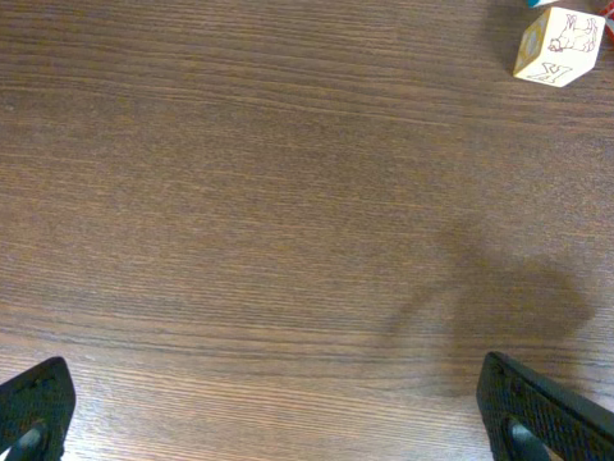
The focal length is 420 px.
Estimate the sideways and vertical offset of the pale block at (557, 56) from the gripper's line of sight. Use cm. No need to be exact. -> Right: 16 cm and up: 6 cm
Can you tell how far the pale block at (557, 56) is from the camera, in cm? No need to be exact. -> Approximately 23 cm
